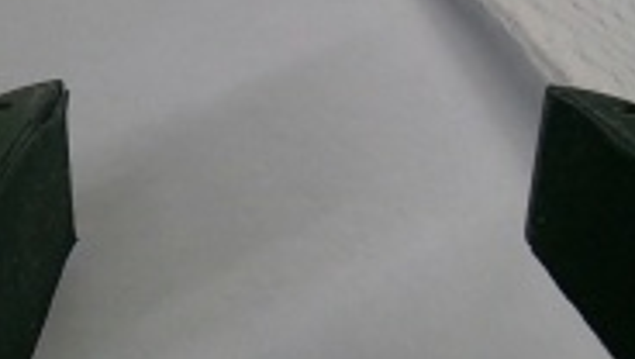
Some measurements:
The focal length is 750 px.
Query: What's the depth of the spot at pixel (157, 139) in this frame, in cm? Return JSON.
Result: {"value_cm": 12.9}
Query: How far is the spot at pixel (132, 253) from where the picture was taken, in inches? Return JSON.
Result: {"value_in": 4.8}
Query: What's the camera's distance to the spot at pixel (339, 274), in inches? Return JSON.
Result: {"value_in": 5.3}
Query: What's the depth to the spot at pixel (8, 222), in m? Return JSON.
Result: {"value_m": 0.072}
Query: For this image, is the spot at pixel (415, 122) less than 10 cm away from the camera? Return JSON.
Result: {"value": false}
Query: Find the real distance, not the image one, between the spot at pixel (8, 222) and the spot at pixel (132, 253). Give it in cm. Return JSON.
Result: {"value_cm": 5.0}
